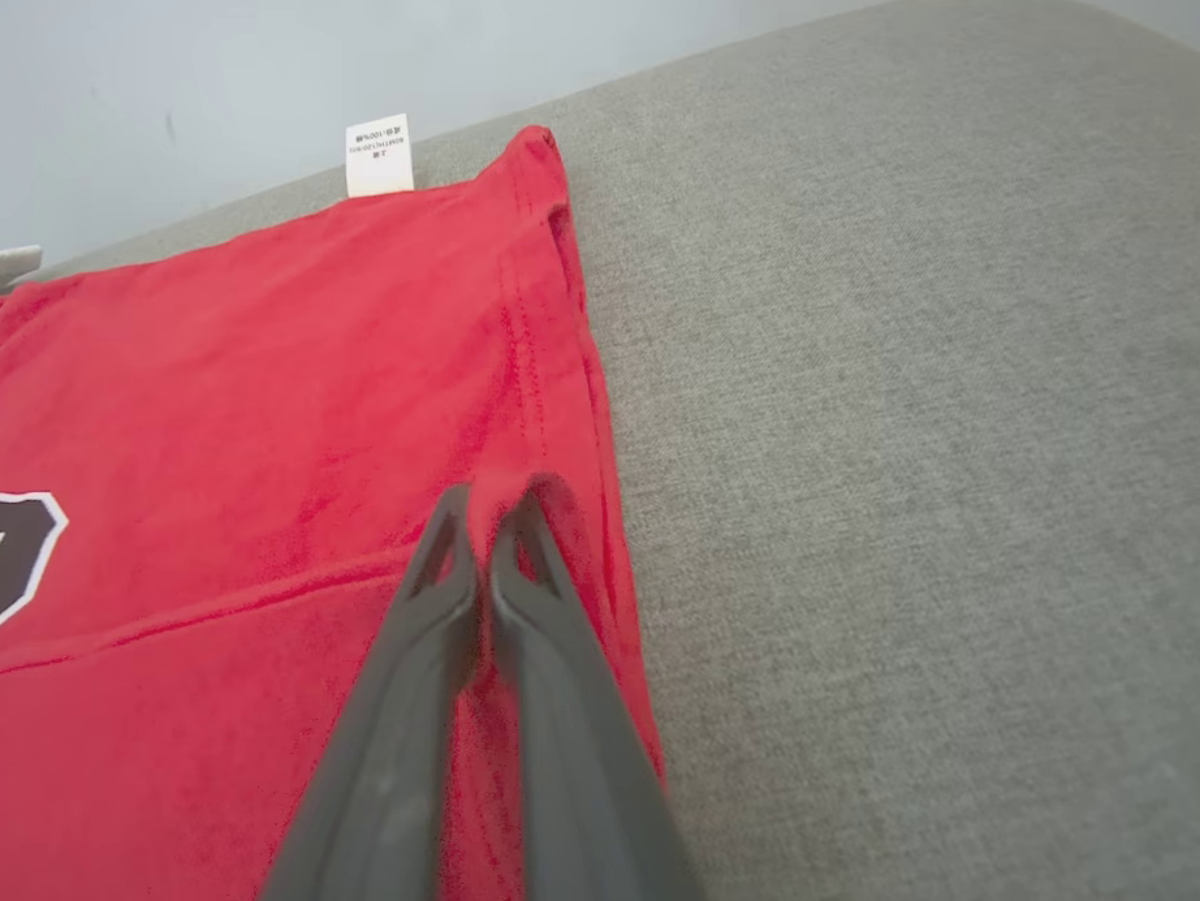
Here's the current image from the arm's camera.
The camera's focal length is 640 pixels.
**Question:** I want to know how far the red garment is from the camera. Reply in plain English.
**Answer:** Somewhere near 7.2 inches.

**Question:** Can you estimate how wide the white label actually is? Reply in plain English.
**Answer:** It measures about 1.0 inches.

